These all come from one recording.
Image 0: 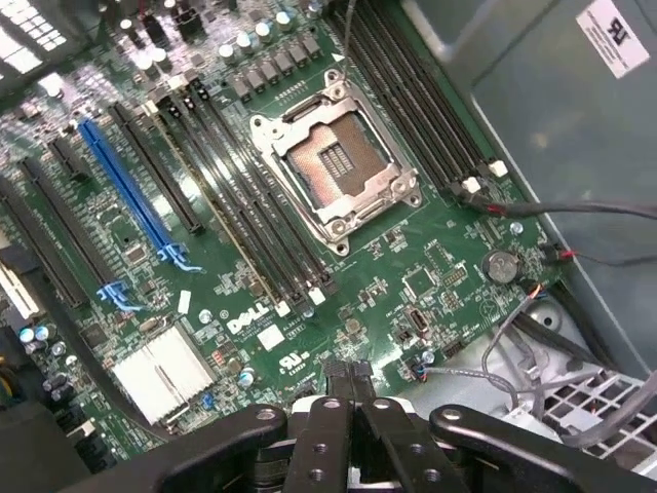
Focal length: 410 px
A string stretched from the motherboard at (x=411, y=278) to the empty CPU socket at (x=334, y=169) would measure 3 inches.
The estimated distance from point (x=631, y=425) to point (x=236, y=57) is 12 inches.
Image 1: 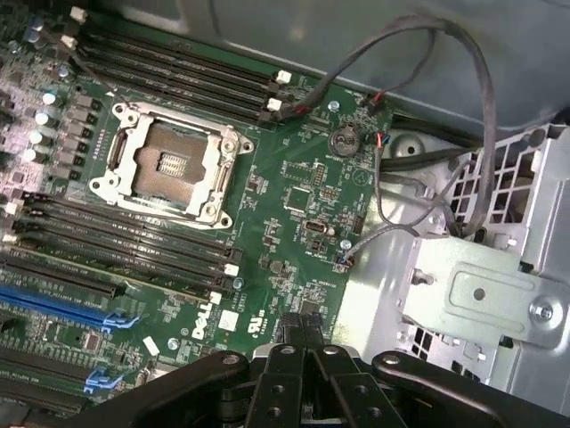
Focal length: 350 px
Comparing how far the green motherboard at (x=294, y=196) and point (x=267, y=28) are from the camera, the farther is the green motherboard at (x=294, y=196).
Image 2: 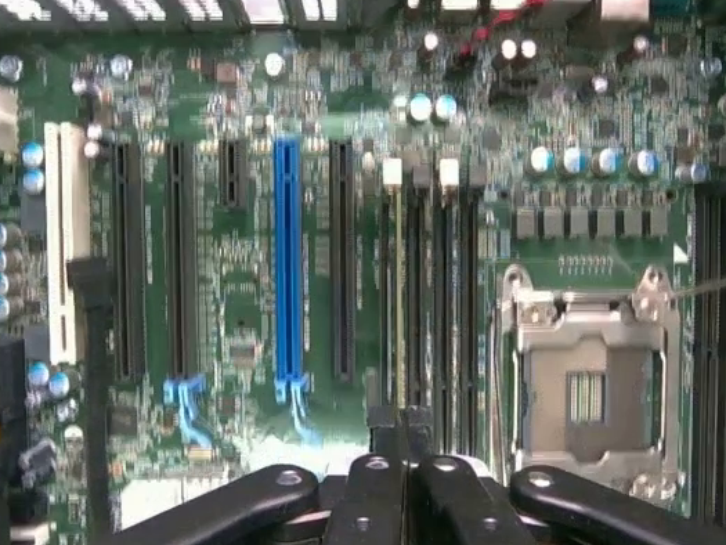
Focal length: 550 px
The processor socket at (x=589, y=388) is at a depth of 8 inches.
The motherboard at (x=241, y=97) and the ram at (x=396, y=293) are 4 inches apart.
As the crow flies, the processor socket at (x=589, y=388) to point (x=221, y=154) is 7 inches.
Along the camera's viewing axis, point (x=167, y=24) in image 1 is 10 inches out.
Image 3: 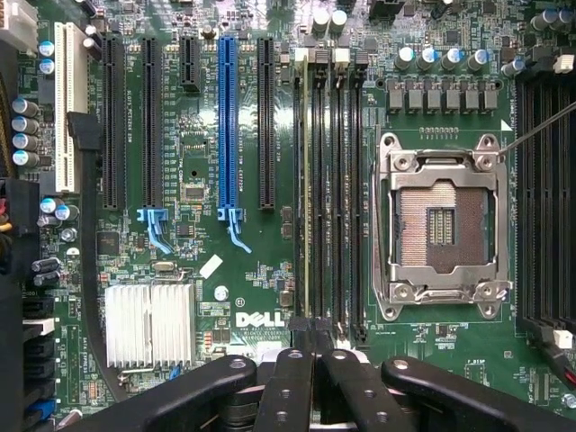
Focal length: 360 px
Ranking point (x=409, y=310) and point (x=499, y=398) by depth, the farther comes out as point (x=409, y=310).
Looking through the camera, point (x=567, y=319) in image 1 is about 7 inches away.
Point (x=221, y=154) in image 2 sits 8 inches from the camera.
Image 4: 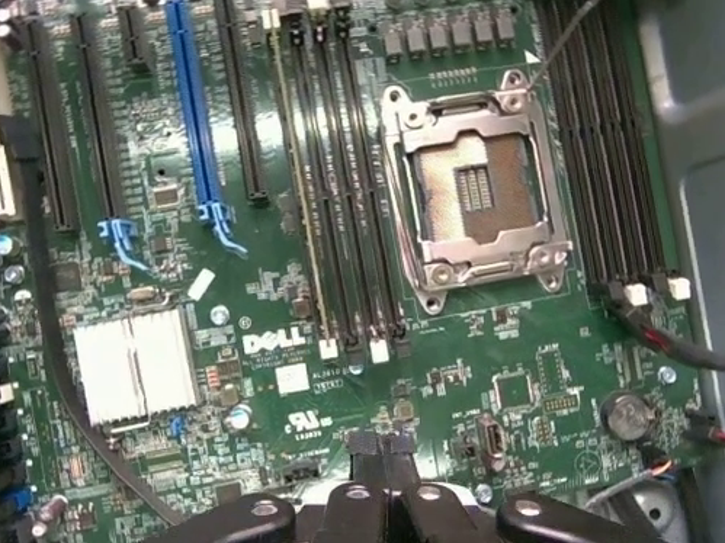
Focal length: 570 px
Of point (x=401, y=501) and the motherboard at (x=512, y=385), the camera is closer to point (x=401, y=501).
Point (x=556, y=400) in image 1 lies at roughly 7 inches from the camera.
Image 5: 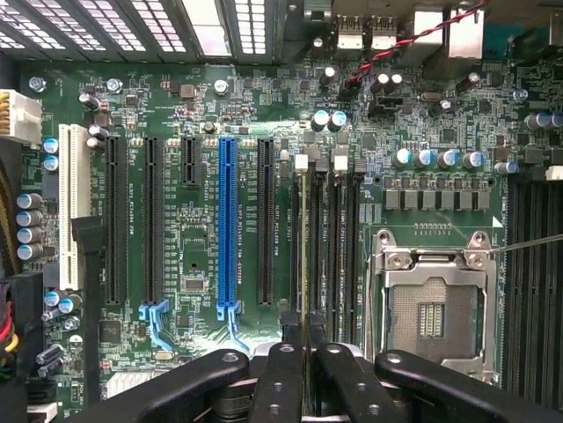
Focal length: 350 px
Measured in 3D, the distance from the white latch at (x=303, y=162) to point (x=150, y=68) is 4 inches.
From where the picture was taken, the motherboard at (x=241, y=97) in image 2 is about 8 inches away.
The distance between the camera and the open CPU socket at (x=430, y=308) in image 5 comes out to 8 inches.
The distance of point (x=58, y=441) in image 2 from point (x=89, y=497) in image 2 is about 1 inch.
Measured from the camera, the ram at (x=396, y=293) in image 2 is 8 inches away.
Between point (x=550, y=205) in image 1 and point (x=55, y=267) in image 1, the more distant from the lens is point (x=55, y=267) in image 1.
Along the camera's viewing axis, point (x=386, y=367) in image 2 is 8 inches out.
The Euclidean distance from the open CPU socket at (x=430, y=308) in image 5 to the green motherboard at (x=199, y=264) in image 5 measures 5 inches.
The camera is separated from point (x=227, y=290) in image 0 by 10 inches.
